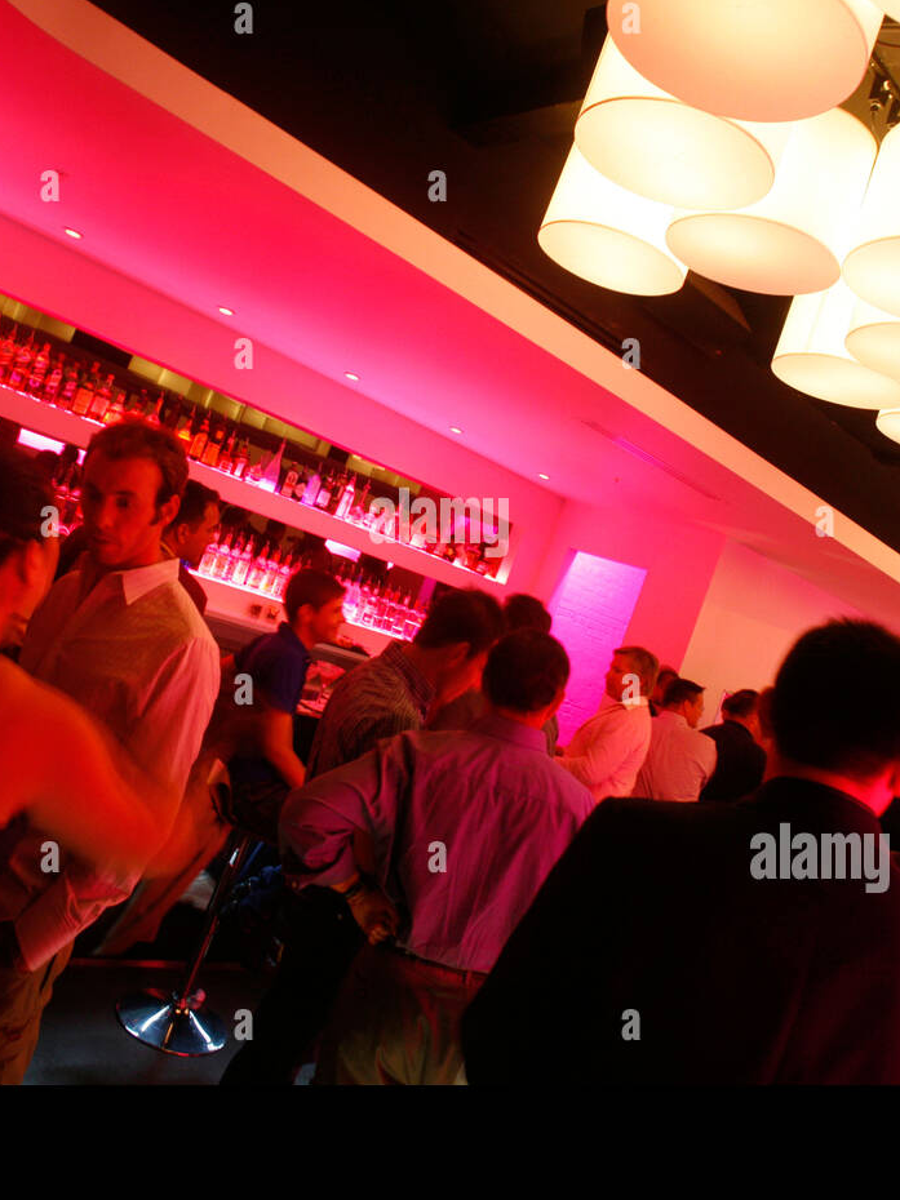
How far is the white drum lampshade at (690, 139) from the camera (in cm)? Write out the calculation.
Edge pixels: (585, 95), (771, 188)
Actual size ≈ 31.9 cm
Apparent size = √((771 - 585)² + (188 - 95)²) = 208 px
Focal length ≈ 1000 px
Depth = focal length · actual size / apparent size = 1000 · 31.9 / 208 = 153.4 cm
